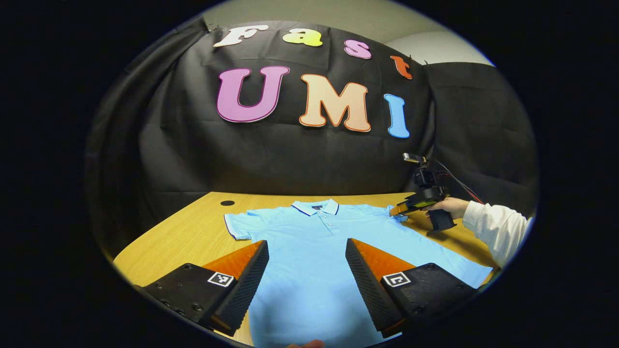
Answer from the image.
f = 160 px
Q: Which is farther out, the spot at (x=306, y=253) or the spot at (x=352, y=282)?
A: the spot at (x=306, y=253)
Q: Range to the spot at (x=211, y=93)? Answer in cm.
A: 48.2 centimeters
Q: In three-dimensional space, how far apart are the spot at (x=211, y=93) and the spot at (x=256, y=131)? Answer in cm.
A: 31.9 centimeters
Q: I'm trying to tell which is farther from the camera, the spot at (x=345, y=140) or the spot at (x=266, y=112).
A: the spot at (x=345, y=140)
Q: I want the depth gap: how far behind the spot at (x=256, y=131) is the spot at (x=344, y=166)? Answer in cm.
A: 9.3 centimeters
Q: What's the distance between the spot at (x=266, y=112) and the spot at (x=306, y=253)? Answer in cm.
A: 57.3 centimeters
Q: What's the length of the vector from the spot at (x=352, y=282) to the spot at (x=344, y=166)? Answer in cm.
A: 54.9 centimeters
